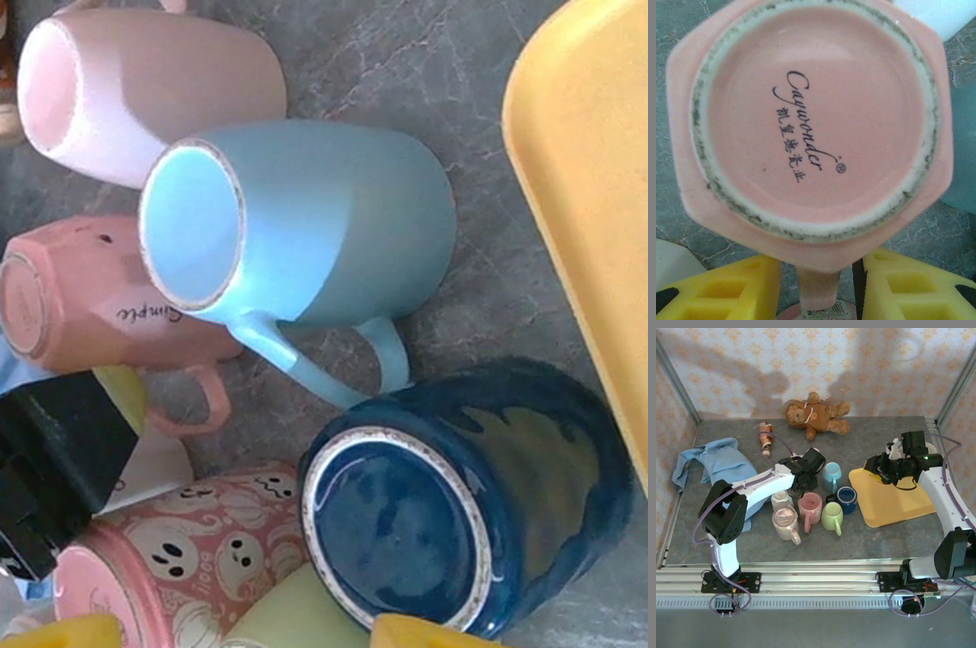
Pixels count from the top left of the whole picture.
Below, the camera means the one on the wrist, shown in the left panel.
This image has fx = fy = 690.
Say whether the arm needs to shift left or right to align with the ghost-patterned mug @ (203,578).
Looks like left.
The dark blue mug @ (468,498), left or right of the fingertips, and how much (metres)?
It's 0.062 metres to the right.
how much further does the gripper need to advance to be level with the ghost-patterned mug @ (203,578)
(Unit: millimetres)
Close to 153 millimetres.
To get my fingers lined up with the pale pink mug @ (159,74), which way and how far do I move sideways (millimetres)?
36 millimetres to the left or so.
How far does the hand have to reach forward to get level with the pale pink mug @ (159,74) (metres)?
0.240 metres.
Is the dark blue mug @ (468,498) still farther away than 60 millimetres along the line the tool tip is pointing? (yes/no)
Yes.
